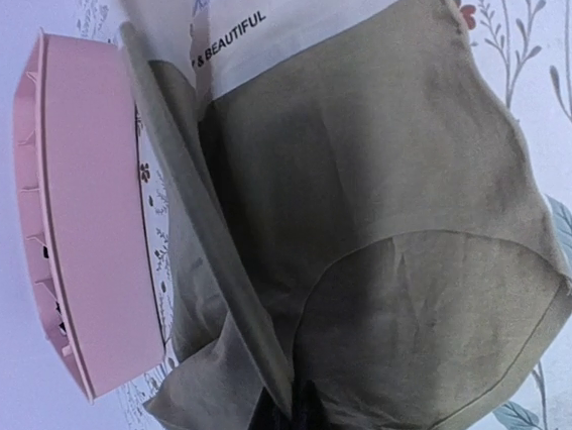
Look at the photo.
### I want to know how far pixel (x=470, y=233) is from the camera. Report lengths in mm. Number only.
111

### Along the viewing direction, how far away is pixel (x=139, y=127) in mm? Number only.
253

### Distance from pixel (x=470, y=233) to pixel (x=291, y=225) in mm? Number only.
80

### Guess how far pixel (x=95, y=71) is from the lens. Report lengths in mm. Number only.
216

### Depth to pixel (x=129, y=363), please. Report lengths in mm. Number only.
248

